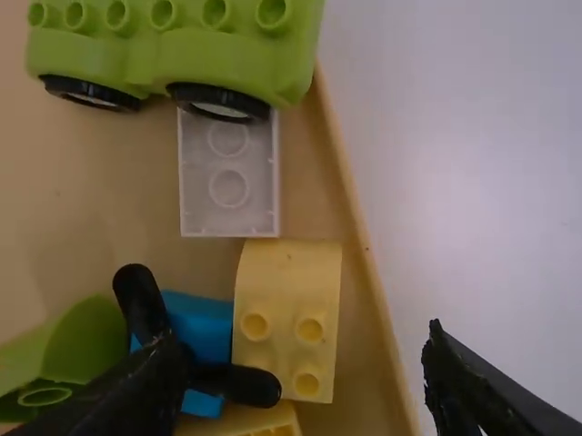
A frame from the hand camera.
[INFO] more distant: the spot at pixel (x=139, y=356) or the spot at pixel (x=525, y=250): the spot at pixel (x=525, y=250)
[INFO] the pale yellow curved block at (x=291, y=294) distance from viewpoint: 10.6 cm
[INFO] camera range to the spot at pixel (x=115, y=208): 13.1 cm
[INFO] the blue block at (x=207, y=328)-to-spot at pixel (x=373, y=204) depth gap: 2.3 cm
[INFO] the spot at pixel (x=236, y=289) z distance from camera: 10.7 cm
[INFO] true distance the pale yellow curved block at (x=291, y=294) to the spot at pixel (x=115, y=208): 7.6 cm
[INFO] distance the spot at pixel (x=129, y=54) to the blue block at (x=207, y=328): 8.1 cm
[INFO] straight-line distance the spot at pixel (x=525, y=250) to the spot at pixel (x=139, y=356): 12.1 cm
